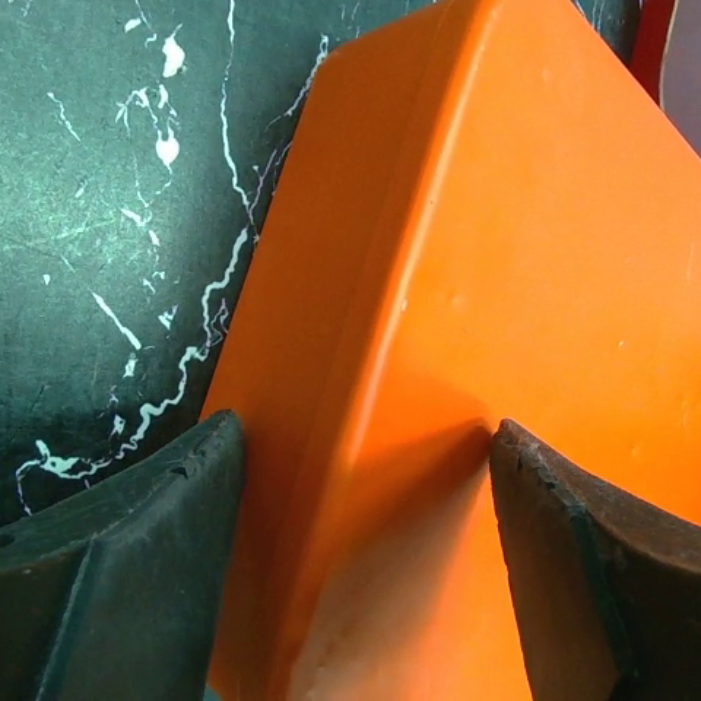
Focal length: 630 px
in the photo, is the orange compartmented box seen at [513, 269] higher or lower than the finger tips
higher
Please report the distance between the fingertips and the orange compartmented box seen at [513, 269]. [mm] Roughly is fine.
51 millimeters
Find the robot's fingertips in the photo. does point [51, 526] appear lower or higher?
lower
